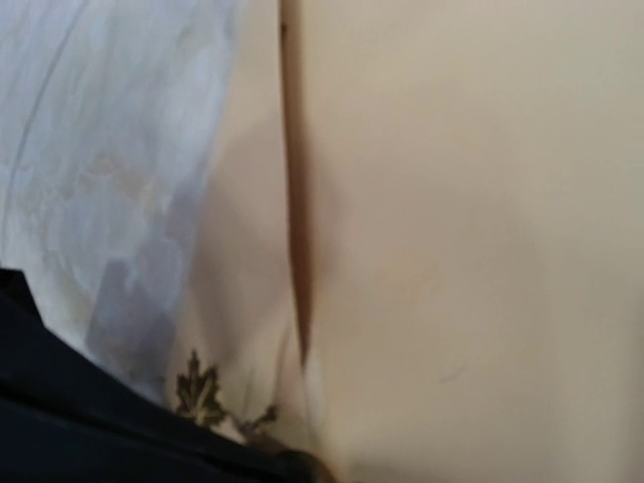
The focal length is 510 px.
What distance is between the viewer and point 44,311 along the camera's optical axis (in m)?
0.20

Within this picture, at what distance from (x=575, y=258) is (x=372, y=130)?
0.04 metres

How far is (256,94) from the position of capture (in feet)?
0.39

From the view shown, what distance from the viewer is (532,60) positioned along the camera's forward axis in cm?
7.7

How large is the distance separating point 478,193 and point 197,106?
8.3 centimetres

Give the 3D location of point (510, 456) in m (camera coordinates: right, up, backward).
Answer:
(0.031, -0.034, -0.076)

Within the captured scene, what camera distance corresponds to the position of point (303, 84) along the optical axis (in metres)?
0.11

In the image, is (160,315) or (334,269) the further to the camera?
(160,315)

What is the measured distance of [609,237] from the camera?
69mm

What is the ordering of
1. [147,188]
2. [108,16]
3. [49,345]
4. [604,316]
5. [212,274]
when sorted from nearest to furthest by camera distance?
[604,316]
[49,345]
[212,274]
[147,188]
[108,16]

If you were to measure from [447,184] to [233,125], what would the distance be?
0.195 feet

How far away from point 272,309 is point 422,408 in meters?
0.04

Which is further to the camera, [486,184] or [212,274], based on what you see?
[212,274]

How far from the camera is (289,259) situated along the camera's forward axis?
0.11 m

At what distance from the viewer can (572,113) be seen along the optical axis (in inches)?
2.86

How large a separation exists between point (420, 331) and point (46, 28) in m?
0.23

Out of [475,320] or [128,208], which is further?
[128,208]

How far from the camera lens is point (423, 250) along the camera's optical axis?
0.286ft

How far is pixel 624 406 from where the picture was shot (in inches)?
2.60

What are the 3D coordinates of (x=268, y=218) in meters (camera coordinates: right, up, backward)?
(-0.011, 0.005, -0.112)

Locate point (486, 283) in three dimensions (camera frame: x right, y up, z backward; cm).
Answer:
(2.7, -0.7, -8.0)

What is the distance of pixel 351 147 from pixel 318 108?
0.01 metres

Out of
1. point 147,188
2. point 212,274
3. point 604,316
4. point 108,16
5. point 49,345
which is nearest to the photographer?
point 604,316
